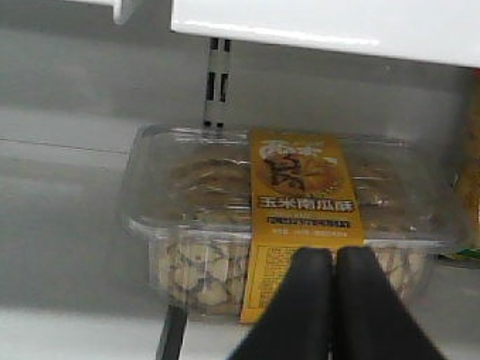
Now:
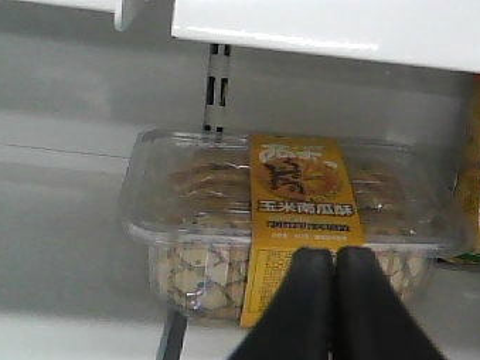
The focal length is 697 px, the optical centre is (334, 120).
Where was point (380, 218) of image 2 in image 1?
[380, 215]
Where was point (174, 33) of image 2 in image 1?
[174, 27]
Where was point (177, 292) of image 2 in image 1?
[177, 288]
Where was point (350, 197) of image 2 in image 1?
[350, 193]
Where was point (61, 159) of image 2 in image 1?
[61, 155]
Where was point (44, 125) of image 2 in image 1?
[44, 121]
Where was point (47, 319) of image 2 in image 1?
[46, 315]
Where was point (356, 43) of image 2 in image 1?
[356, 37]
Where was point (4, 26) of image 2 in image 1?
[4, 21]
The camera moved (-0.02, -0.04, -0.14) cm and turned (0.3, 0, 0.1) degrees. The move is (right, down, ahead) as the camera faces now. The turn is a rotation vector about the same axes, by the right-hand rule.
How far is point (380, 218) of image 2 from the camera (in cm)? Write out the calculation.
Match in image 1: (380, 215)
Lens distortion: small
With the camera's turn undone = (380, 215) rotated by (-0.3, 0, -0.1) degrees = (380, 219)
Shift in y = 219 − 218 = 1 px, too small to triangulate
Depth ≈ 47.8 cm
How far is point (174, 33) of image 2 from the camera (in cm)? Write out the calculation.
Match in image 1: (174, 27)
Lens distortion: small
With the camera's turn undone = (174, 27) rotated by (-0.3, 0, -0.1) degrees = (174, 31)
Shift in y = 31 − 33 = -2 px, too small to triangulate
Depth ≈ 21.3 cm
